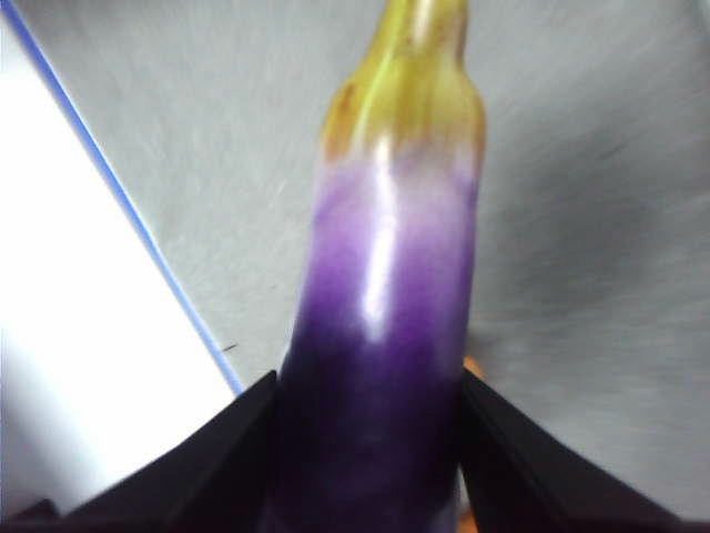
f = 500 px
How far off is the point at <391, 251> from whoever took this picture? Round it.
About 9 cm
The point at <531, 58>: more than 47 cm from the lens or not?
No
what is distance of the eggplant at <388, 278> to the camera
Round it.
About 9 cm
